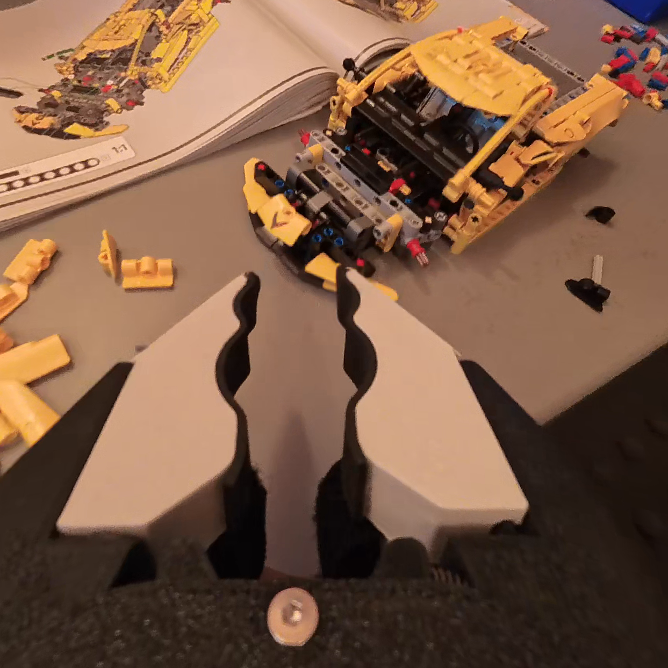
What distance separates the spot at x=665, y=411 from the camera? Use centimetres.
21.0 cm
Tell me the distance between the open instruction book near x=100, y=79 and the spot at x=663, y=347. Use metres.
0.370 m
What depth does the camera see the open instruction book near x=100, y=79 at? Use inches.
10.5 in
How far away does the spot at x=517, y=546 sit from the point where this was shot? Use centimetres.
6.4 cm
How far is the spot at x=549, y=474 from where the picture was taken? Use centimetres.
7.4 cm
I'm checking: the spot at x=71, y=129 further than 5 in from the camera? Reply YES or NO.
YES
